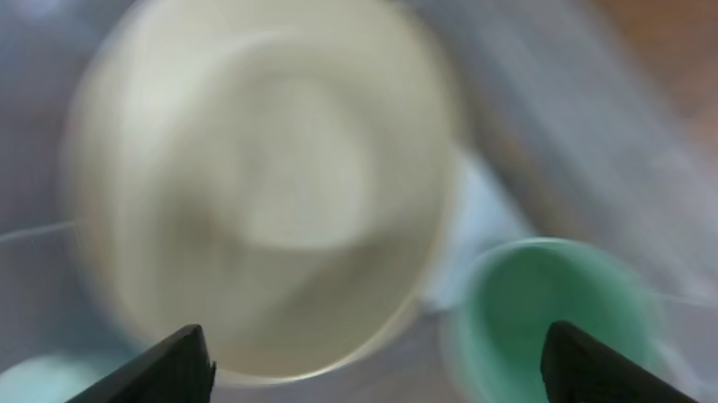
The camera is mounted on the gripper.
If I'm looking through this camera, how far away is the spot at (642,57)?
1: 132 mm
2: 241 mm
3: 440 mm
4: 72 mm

2

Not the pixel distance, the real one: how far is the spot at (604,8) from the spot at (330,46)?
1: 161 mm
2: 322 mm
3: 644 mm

1

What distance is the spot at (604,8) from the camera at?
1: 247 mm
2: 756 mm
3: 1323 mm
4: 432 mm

1

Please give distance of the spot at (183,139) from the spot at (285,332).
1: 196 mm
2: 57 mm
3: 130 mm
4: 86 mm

3

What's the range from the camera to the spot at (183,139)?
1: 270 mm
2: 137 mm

1

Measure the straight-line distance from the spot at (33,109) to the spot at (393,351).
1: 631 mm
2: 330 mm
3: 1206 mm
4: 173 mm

2

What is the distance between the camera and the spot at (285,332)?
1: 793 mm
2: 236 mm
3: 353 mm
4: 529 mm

2

